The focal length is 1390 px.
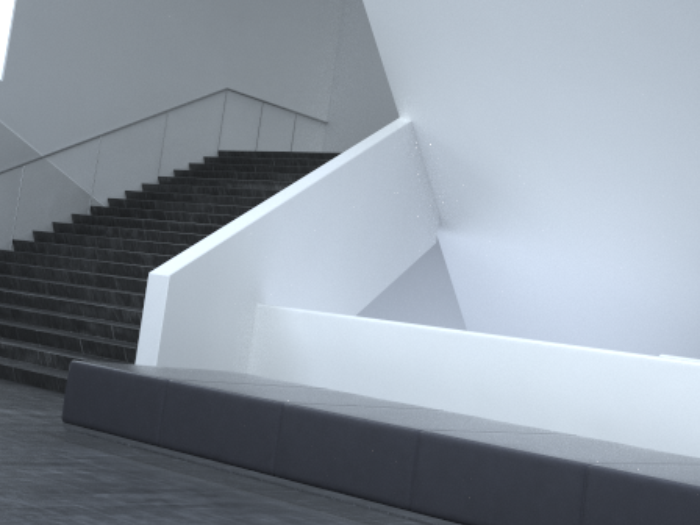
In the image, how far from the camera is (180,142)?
2362 centimetres

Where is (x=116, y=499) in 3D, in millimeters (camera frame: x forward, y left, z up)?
(7844, 1259, -1281)

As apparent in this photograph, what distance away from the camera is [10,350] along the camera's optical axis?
1541 centimetres

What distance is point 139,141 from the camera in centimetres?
2273

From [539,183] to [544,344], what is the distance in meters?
5.36

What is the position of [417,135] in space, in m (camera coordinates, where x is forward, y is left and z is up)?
(18.49, -0.91, 1.70)

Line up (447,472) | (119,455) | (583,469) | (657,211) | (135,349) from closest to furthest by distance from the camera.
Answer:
(583,469) < (447,472) < (119,455) < (135,349) < (657,211)

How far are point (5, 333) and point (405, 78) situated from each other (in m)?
5.70

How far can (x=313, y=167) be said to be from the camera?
70.7 ft

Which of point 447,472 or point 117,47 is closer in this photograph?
point 447,472

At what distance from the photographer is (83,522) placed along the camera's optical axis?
7.02 meters

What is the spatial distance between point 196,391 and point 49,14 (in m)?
12.9

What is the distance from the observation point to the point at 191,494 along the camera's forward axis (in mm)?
8321

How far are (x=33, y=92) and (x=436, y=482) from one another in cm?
1448

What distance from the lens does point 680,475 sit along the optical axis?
269 inches

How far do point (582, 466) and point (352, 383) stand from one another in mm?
6779

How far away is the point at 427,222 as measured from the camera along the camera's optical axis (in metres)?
19.4

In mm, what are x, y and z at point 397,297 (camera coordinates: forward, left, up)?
(25477, -881, -637)

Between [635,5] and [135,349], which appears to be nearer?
[635,5]

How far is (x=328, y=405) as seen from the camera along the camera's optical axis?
28.6 ft

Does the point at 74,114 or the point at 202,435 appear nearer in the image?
the point at 202,435

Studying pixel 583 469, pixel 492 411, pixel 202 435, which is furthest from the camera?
pixel 492 411

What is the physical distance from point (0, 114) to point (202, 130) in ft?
15.2
